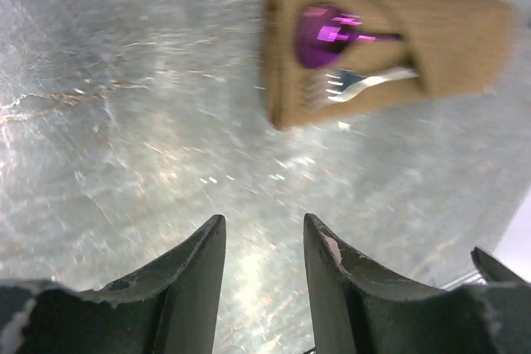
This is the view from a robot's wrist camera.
Input: whats the distance gripper tips -> the silver fork at <337, 86>
Output: 0.13 m
Input: Exercise: find the lateral displacement from the fingertips to the plain brown soft-cloth napkin at <456, 31>.
Output: right by 0.16 m
Input: How far ahead of the fingertips, along the approach axis, is the plain brown soft-cloth napkin at <456, 31>?
Output: 0.18 m
